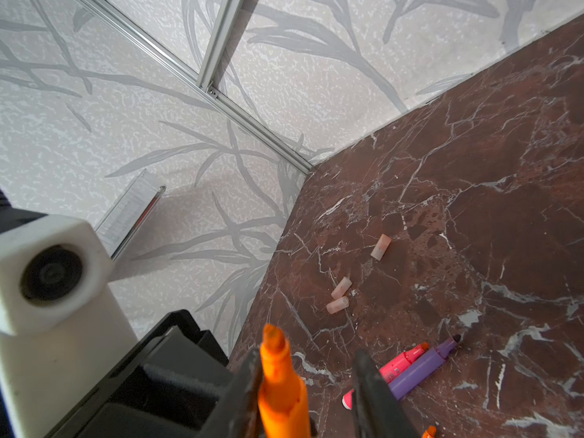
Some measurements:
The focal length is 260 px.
Q: Which side of the pink pen at pixel (401,362), left or right in the camera view, faces away from the orange pen at pixel (283,395)?
A: right
B: left
A: A
Q: To approach the pink pen at pixel (401,362) from its side facing away from the gripper, should you come in from the left or right, in the camera's view?
A: right
B: left
A: A
